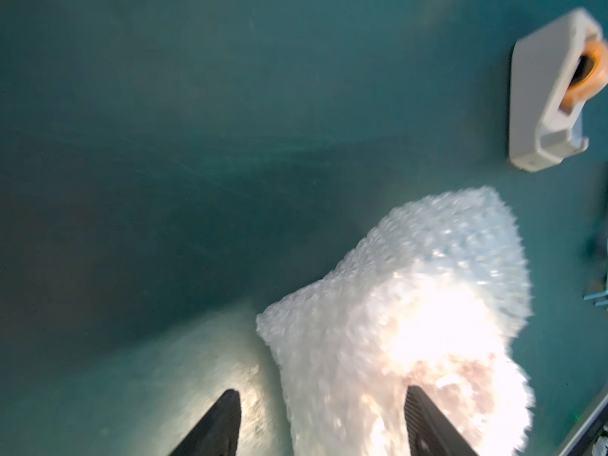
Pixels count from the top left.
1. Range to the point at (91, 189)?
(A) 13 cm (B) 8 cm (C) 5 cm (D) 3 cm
A
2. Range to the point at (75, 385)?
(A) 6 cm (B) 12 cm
B
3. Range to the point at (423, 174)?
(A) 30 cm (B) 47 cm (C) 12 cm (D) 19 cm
D
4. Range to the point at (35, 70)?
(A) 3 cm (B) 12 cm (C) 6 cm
B
